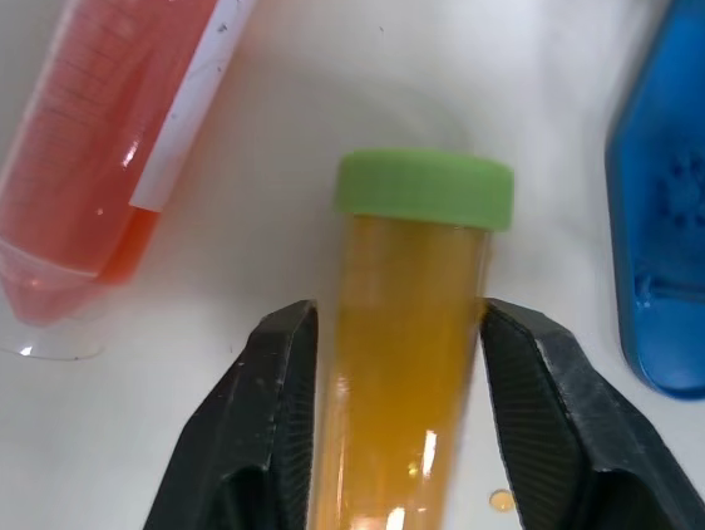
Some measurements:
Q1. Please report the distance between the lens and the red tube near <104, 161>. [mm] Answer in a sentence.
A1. Relative to the camera, the red tube near <104, 161> sits at a depth of 90 millimeters.

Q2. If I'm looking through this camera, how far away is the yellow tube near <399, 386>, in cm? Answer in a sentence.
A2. The z-distance from the camera to the yellow tube near <399, 386> is 9.6 centimeters.

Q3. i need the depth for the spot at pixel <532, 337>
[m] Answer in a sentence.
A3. Measured from the camera, the spot at pixel <532, 337> is 0.080 meters away.

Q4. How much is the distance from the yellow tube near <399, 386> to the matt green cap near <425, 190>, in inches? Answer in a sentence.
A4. From the yellow tube near <399, 386> to the matt green cap near <425, 190> it is 1.5 inches.

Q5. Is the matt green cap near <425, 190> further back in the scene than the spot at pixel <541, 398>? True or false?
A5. True

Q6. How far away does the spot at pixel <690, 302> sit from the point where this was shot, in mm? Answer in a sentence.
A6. The spot at pixel <690, 302> has a depth from the camera of 115 millimeters.

